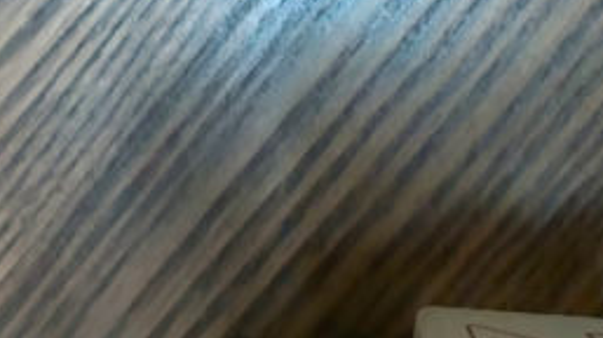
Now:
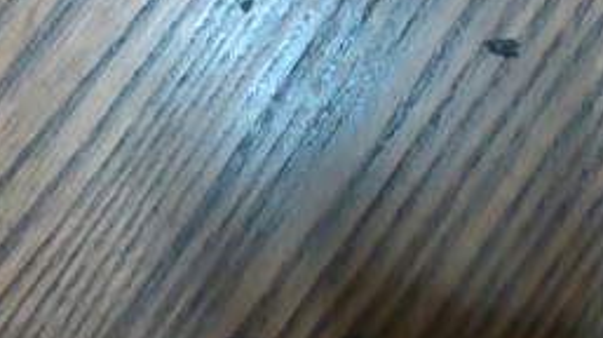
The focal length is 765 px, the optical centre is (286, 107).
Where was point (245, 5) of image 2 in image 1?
out of view
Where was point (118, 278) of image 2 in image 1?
[165, 51]
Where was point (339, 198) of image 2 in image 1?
out of view
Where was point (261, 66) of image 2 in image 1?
out of view
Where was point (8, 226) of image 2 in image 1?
out of view
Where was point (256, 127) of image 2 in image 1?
out of view
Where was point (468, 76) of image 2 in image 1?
out of view
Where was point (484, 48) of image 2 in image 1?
out of view
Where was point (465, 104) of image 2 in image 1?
out of view
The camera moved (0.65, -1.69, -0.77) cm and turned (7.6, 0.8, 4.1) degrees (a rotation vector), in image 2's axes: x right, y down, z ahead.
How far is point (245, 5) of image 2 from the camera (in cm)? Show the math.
In image 1: out of view, so can't triangulate
Depth ~ 11.0 cm
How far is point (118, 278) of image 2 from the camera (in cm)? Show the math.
In image 1: (165, 51)
Lens distortion: small
Corrected for the turn = (165, 51) rotated by (-7.6, -0.8, -4.1) degrees = (154, 162)
Disparity in y = 162 - 278 = -116 px
Pixels from centre = 162 - 107 = 55 px
Depth = (focal length * move down - pixels from centre * move ahead) / disparity = (765 * (-1.69) - 55 * (-0.77)) / (-116) = (-1292.85 - (-42.35)) / (-116) = -1250.5 / (-116) = 10.8 cm
